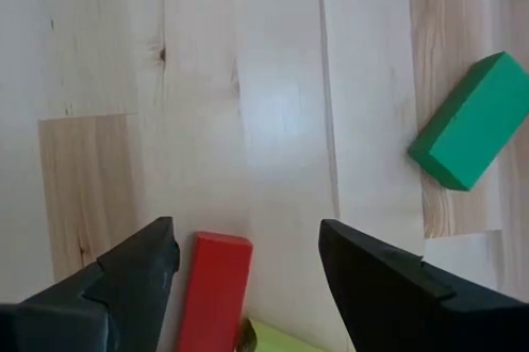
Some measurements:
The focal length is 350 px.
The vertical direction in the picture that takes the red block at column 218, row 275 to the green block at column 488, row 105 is up.
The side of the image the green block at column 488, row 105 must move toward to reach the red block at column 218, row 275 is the left.
